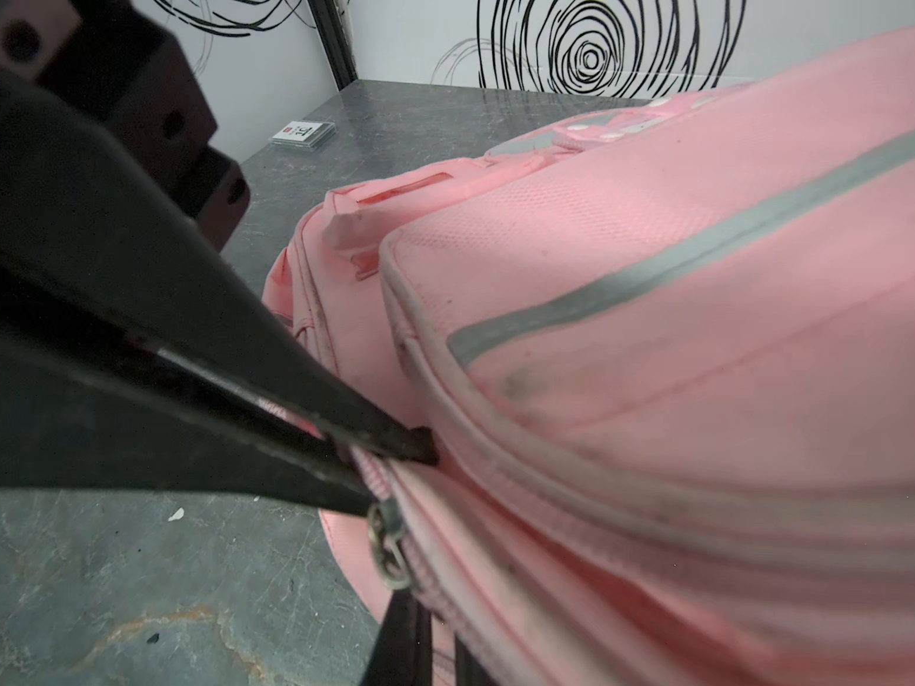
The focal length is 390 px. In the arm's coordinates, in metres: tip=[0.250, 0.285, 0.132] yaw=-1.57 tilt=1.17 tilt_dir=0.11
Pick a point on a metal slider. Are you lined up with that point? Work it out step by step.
Metal slider: at (389, 551)
Going straight down, the gripper lands at: (435, 575)
Offset right in the picture ≈ -0.002 m
Offset up in the picture ≈ -0.001 m
Picture right, in the arm's axes = (cos(yaw), sin(yaw)) = (cos(-1.57), sin(-1.57)) = (0.001, -1.000)
Picture up, in the arm's axes = (-sin(yaw), cos(yaw)) = (1.000, 0.001)
Move = offset right × picture right + offset up × picture up = -0.002 × (0.001, -1.000) + (-0.001) × (1.000, 0.001) = (-0.001, 0.002) m
Target = tip + move = (0.250, 0.285) + (-0.001, 0.002) = (0.249, 0.287) m
Distance to move = √((-0.001)² + 0.002²) = 0.002 m
Lined up (within 0.02 m)? 0.002 < 0.02, so yes
